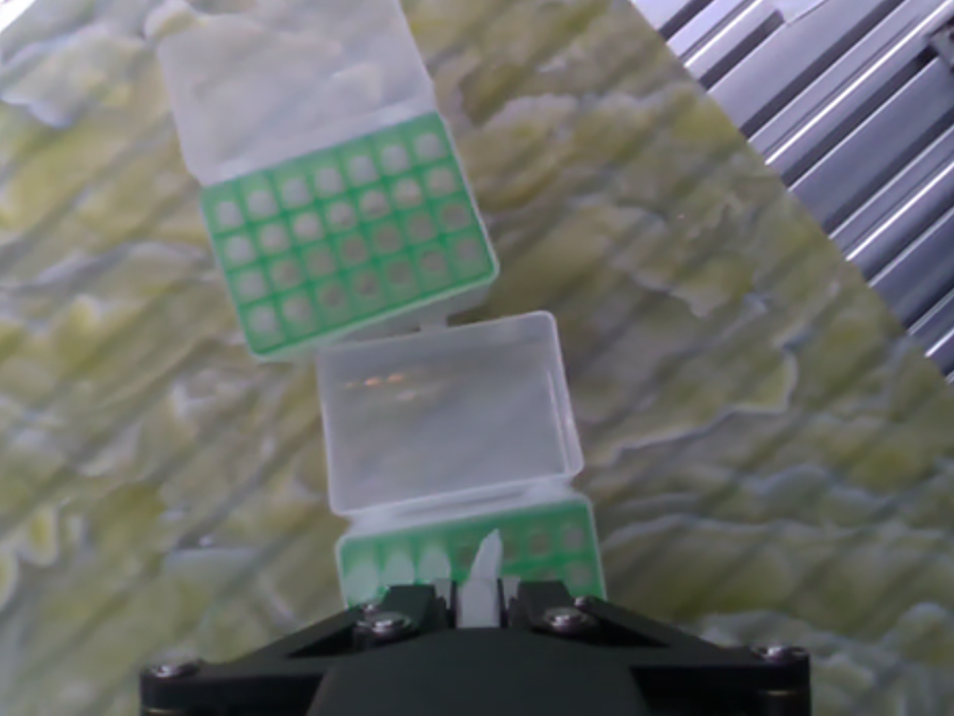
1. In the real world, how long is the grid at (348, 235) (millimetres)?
I'd put the grid at (348, 235) at 121 mm.
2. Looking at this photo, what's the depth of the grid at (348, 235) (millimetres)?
It's 438 mm away.
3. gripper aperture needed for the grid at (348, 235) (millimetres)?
Best guess: 85 mm.
